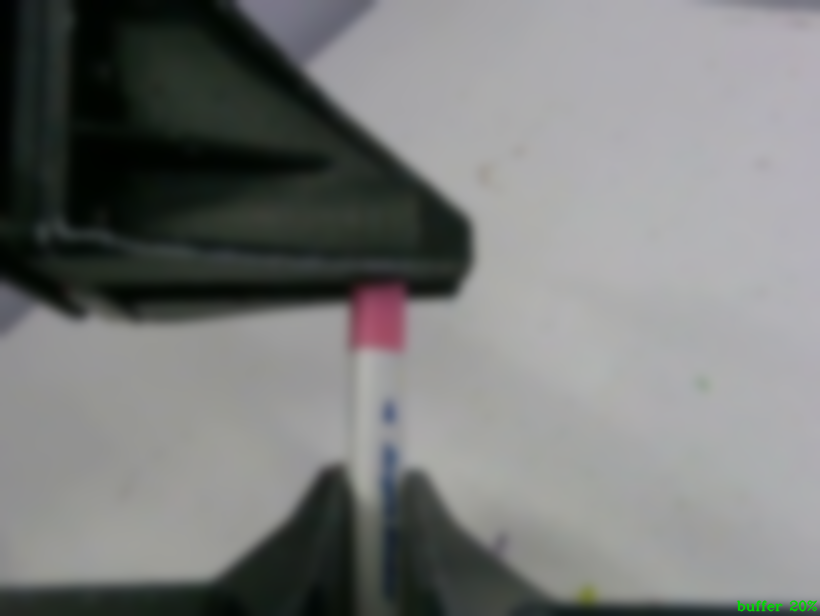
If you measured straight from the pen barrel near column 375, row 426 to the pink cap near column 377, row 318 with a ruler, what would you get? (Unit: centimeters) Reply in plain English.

Approximately 2.4 cm.

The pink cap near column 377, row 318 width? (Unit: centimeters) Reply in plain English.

I'd put it at 1.2 cm.

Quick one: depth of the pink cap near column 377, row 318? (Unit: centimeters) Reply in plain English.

I'd estimate 13.7 cm.

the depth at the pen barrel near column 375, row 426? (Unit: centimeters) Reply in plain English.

The camera is 13.4 cm from the pen barrel near column 375, row 426.

